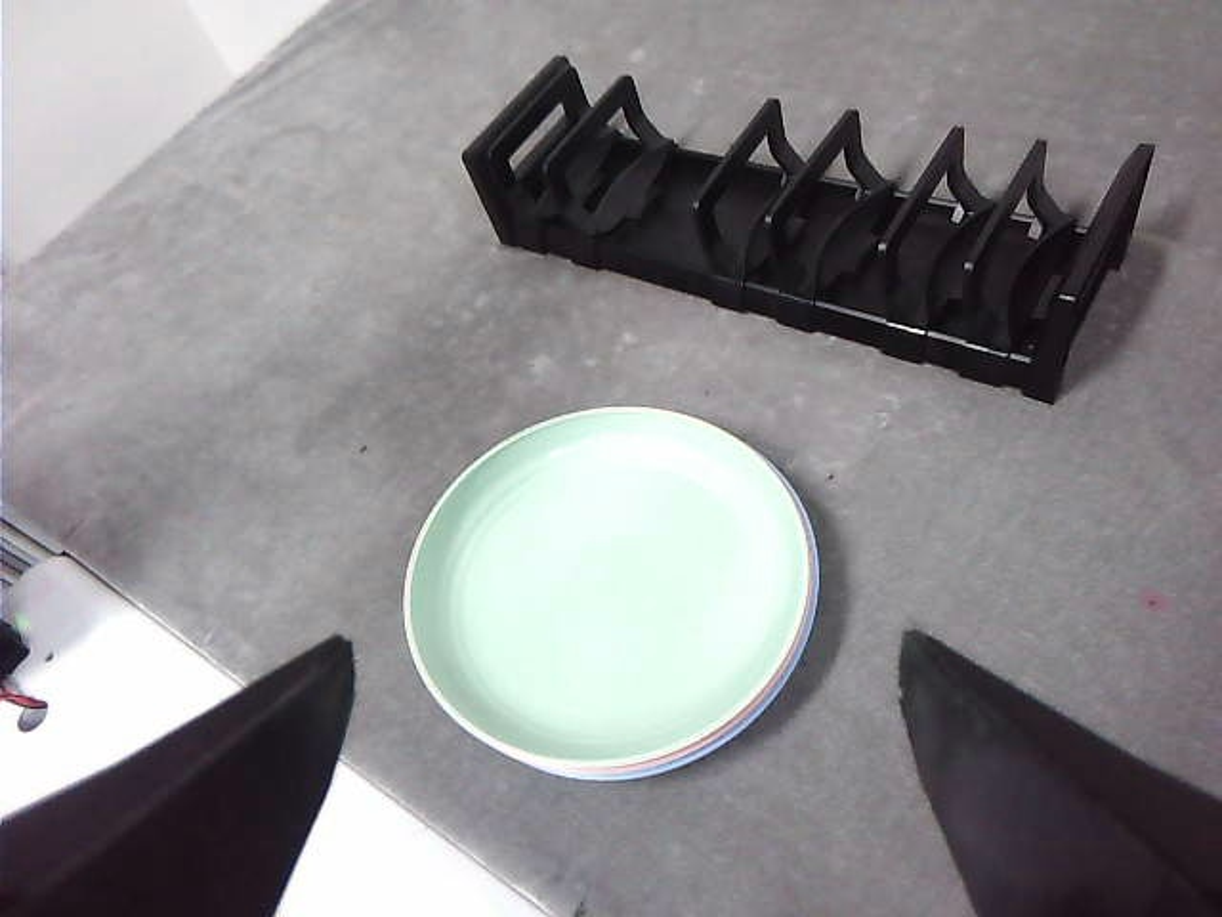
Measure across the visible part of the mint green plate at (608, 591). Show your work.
Physical size ≈ 20.3 cm
Edge pixels: (445, 708), (770, 467)
Size in pixels = √((770 - 445)² + (708 - 467)²) = 405 px
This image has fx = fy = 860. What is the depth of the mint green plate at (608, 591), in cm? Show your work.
Depth = focal length · physical size / size in pixels = 860 · 20.3 / 405 = 43.1 cm
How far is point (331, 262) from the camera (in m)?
0.688
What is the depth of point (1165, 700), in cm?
36.6
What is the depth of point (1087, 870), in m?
0.080
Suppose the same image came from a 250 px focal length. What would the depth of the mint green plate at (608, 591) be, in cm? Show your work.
Depth = focal length · physical size / size in pixels = 250 · 20.3 / 405 = 12.5 cm
